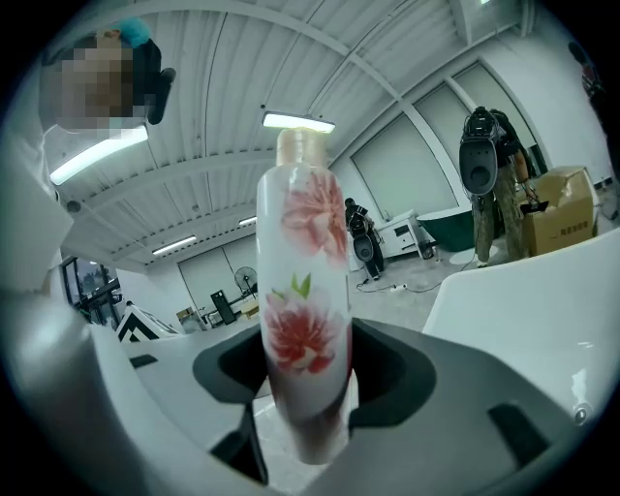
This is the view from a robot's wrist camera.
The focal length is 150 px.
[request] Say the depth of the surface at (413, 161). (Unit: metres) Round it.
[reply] 2.3 m
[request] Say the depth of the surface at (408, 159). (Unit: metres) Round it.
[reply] 2.3 m
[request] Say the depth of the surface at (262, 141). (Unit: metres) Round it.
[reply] 2.1 m
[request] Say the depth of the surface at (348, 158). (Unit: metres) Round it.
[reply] 3.3 m
